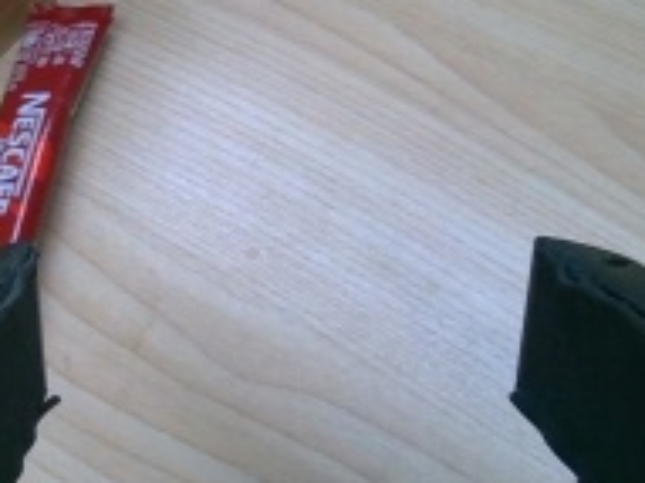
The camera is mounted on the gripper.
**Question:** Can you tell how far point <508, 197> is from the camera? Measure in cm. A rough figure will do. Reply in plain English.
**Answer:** 20 cm or so.

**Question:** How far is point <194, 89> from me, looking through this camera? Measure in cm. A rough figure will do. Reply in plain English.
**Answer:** It's roughly 21 cm from the lens.

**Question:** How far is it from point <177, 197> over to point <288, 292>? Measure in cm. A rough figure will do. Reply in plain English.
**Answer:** ~4 cm

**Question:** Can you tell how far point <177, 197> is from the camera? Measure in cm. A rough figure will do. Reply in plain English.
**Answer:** 19 cm, roughly.

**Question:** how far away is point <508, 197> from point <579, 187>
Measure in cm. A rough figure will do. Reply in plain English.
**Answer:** Around 2 cm.

